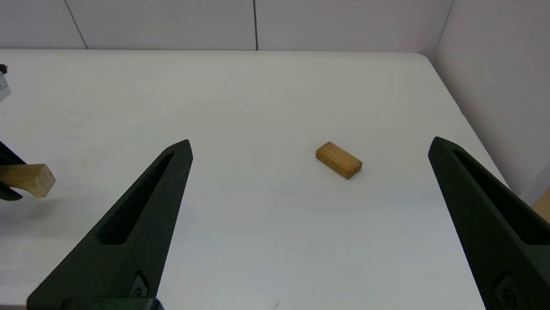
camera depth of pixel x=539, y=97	372 millimeters
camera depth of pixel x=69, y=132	477 millimeters
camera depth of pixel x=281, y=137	454 millimeters
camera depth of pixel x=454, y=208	100 millimeters
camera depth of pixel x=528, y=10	400 millimeters
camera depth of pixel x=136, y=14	659 millimeters
